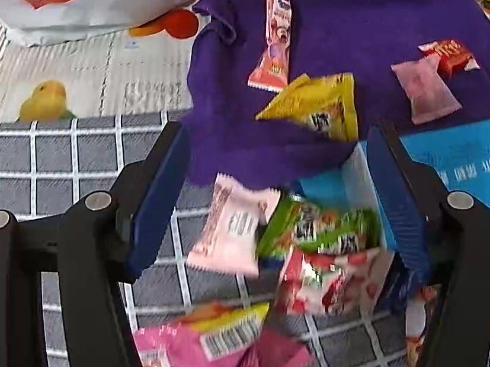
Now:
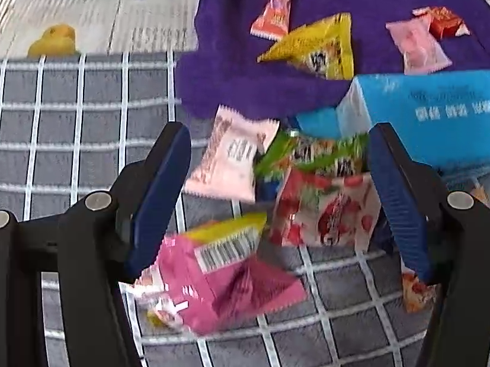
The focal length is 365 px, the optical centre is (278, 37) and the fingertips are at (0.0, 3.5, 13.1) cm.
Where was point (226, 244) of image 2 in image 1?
[229, 331]
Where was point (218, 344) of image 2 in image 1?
out of view
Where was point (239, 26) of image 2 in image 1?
[235, 80]
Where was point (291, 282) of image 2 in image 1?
[297, 349]
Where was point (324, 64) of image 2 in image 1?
[326, 124]
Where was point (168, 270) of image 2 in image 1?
[175, 355]
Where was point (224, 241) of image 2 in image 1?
[228, 329]
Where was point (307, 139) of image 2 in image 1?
[310, 208]
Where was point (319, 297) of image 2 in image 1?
[325, 360]
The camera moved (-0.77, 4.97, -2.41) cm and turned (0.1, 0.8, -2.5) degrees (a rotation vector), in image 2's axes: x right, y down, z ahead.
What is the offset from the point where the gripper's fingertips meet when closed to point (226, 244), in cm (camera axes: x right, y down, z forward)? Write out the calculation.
Same point in image 1: (229, 331)
Lens distortion: too large to triangulate
Estimated depth ≈ 17.5 cm
Right of the camera ≈ -2.8 cm
Down from the camera ≈ 11.3 cm
From the fingertips = (right, down, depth) − fingertips = (-2.8, 11.3, 17.5) − (0.0, 3.5, 13.1) = (-2.8, 7.8, 4.4) cm
Would closing now pinch that exact spot? no
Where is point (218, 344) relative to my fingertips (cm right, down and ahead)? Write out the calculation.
Same point in image 1: out of view, so can't triangulate
Estimated depth ≈ 16.9 cm
Right of the camera ≈ -3.8 cm
Down from the camera ≈ 19.7 cm
From the fingertips = (right, down, depth) − fingertips = (-3.8, 19.7, 16.9) − (0.0, 3.5, 13.1) = (-3.8, 16.2, 3.8) cm
Would closing now pinch that exact spot? no
